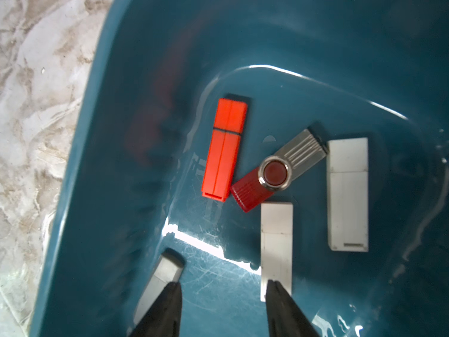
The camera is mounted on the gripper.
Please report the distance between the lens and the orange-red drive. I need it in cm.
It's 11.3 cm away.

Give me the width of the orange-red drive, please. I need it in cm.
About 1.7 cm across.

